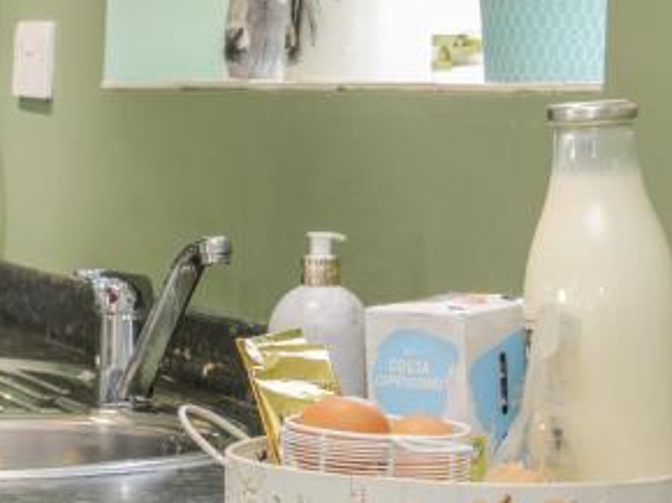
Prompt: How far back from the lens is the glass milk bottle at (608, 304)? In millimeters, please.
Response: About 1889 millimeters.

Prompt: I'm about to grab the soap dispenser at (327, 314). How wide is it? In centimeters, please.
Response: 7.2 centimeters, roughly.

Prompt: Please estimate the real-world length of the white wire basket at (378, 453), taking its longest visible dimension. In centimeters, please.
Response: Around 11.9 centimeters, longest side.

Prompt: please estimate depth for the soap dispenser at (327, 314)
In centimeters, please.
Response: 224.7 centimeters or so.

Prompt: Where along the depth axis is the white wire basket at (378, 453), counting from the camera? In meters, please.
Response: The depth is 1.821 meters.

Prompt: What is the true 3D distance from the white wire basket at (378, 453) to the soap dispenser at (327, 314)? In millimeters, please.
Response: Looks like 432 millimeters.

